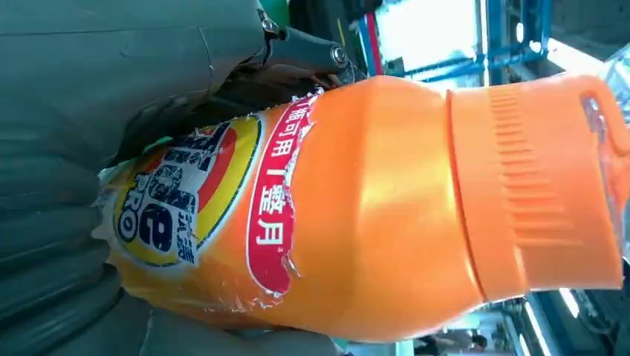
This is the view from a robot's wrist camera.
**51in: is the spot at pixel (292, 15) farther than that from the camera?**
Nope.

